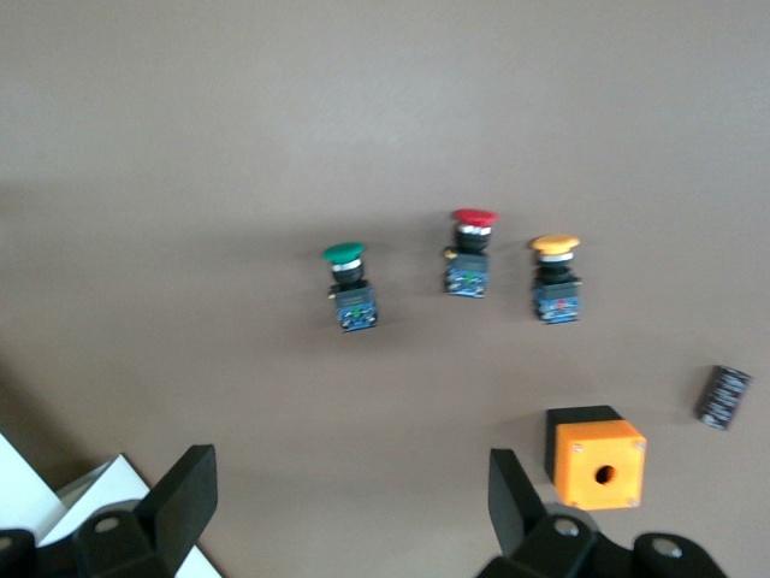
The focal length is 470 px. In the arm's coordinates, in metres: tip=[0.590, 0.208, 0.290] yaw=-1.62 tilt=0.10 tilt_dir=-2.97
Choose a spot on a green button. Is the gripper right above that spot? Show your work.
Green button: pixel (349, 290)
Where the gripper would land: (366, 291)
Gap right in the picture ~ -0.015 m
Gap up in the picture ~ 0.001 m
Picture right, in the arm's axes = (cos(yaw), sin(yaw)) = (cos(-1.62), sin(-1.62)) = (-0.049, -0.999)
Picture up, in the arm's axes = (-sin(yaw), cos(yaw)) = (0.999, -0.049)
Move = gap right * picture right + gap up * picture up = -0.015 * (-0.049, -0.999) + 0.001 * (0.999, -0.049) = (0.002, 0.015) m
Target = tip + move = (0.590, 0.208) + (0.002, 0.015) = (0.592, 0.223) m
Distance to move = sqrt(0.002**2 + 0.015**2) = 0.015 m
Lined up (within 0.02 m)? 0.015 < 0.02, so yes
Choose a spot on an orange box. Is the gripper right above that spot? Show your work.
Orange box: pixel (596, 455)
Where the gripper would land: (366, 291)
Gap right in the picture ~ 0.216 m
Gap up in the picture ~ -0.158 m
Picture right, in the arm's axes = (cos(yaw), sin(yaw)) = (cos(-1.62), sin(-1.62)) = (-0.049, -0.999)
Picture up, in the arm's axes = (-sin(yaw), cos(yaw)) = (0.999, -0.049)
Move = gap right * picture right + gap up * picture up = 0.216 * (-0.049, -0.999) + (-0.158) * (0.999, -0.049) = (-0.168, -0.208) m
Target = tip + move = (0.590, 0.208) + (-0.168, -0.208) = (0.422, 0.000) m
Distance to move = sqrt((-0.168)**2 + (-0.208)**2) = 0.267 m
Lined up (within 0.02 m)? 0.267 >= 0.02, so no
